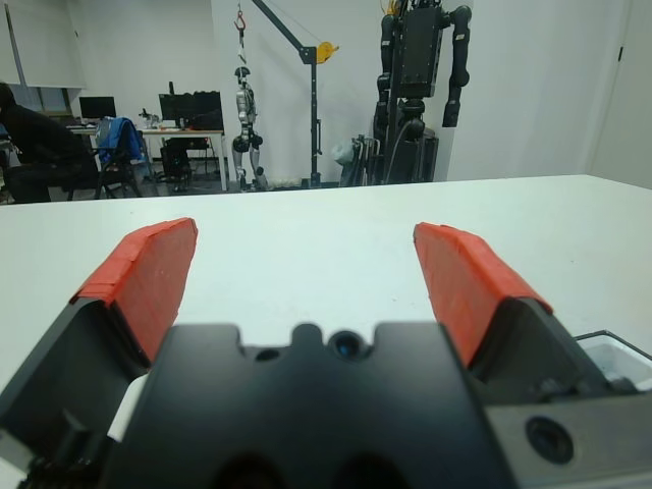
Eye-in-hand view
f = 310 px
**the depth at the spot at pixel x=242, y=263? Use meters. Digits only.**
0.39

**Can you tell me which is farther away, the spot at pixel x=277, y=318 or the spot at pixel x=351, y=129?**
spot at pixel x=351, y=129

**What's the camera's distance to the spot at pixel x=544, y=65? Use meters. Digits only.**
2.07

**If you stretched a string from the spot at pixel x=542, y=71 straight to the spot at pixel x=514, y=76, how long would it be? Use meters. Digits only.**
0.19

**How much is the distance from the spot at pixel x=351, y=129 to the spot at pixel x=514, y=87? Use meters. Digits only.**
1.25

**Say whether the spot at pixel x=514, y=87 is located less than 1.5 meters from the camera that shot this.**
no

